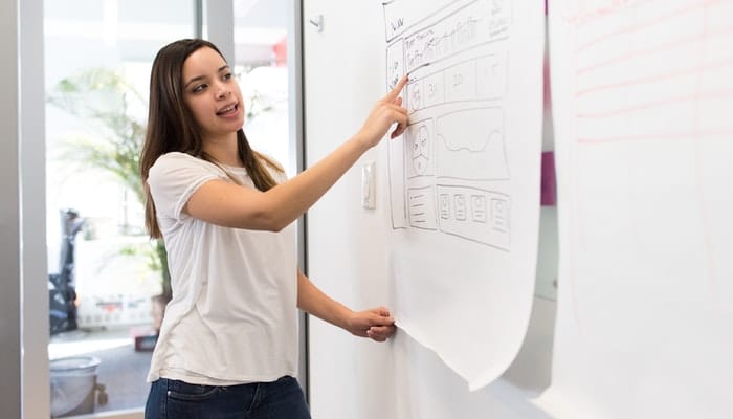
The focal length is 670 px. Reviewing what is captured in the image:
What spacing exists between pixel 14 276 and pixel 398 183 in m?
1.45

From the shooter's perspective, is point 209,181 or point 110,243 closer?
point 209,181

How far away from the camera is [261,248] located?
132 cm

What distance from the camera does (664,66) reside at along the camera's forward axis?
1.92ft

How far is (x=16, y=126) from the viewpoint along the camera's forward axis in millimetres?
2072

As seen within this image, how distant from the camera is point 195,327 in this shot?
1291 millimetres

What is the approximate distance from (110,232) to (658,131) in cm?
241

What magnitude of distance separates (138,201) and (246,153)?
139 centimetres

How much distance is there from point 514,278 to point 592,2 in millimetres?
328

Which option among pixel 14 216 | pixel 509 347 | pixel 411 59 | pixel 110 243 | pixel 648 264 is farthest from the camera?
pixel 110 243

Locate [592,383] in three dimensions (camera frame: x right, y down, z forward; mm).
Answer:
(237, 183, 708)

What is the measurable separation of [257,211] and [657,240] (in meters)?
0.68

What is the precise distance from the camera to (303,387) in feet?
6.72

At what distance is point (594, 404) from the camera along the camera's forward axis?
706mm

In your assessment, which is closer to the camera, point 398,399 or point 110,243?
point 398,399

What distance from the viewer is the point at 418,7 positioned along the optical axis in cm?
110

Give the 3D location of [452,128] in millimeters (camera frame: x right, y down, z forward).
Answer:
(127, -119, 990)

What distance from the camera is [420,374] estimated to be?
1226 mm

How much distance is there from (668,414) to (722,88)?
291 mm

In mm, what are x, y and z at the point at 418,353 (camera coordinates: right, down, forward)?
(95, 263, 1231)

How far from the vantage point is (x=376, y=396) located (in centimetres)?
145

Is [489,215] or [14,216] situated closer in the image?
[489,215]

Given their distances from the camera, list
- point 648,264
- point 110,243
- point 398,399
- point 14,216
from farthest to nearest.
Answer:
point 110,243 > point 14,216 > point 398,399 > point 648,264
